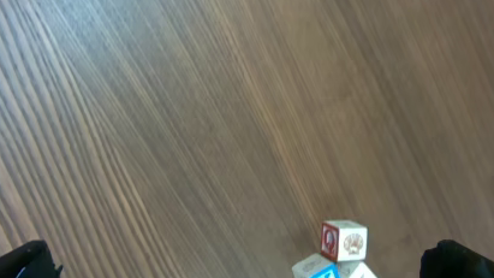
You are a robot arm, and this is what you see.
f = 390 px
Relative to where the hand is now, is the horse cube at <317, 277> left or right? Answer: right
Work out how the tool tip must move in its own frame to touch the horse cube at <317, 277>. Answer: right by 6.5 cm / down by 19.8 cm / forward by 17.6 cm
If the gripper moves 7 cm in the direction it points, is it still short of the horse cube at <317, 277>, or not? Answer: yep
